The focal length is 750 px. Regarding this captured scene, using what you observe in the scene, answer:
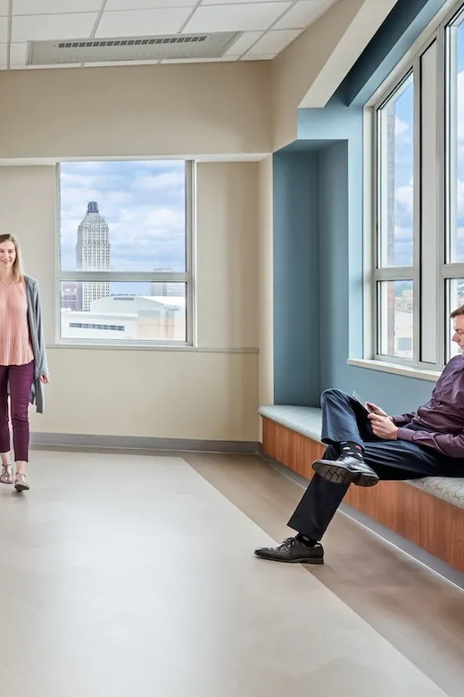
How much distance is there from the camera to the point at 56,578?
331 centimetres

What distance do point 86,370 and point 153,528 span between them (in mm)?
2441

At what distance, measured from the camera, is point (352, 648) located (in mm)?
2683

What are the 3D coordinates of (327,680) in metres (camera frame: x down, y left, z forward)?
(1.05, -0.30, 2.47)

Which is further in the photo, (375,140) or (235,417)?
(235,417)

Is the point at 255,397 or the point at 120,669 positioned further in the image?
the point at 255,397

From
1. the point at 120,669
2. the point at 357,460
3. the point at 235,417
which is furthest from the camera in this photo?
the point at 235,417

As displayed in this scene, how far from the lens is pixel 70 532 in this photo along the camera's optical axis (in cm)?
395

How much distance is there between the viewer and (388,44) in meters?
4.54

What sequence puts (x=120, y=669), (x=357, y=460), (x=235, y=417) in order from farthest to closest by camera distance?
(x=235, y=417)
(x=357, y=460)
(x=120, y=669)

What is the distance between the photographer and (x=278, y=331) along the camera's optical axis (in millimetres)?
5739

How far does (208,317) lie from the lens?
6108 mm

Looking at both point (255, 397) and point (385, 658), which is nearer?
point (385, 658)

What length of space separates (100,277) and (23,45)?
1954mm

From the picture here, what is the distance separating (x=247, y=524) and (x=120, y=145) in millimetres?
3132

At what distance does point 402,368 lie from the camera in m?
4.57

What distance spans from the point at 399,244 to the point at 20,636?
3334 millimetres

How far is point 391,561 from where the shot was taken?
361 centimetres

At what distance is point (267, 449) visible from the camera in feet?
19.2

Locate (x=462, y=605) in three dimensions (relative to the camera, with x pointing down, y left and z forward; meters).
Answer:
(1.02, -0.92, 3.09)

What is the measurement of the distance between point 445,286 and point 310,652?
2.41 m

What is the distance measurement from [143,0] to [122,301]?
2641 mm

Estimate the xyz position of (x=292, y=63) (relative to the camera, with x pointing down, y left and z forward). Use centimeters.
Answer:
(-200, -42, 516)
